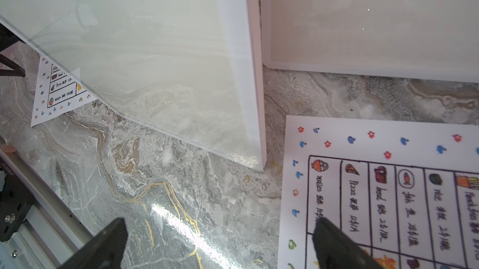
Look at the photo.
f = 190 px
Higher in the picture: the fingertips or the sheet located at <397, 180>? the sheet located at <397, 180>
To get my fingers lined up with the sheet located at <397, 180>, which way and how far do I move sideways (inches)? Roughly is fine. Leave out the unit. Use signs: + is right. 7
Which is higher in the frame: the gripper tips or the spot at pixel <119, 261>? the gripper tips
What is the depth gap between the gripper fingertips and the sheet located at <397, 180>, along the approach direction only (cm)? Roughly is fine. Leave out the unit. 7
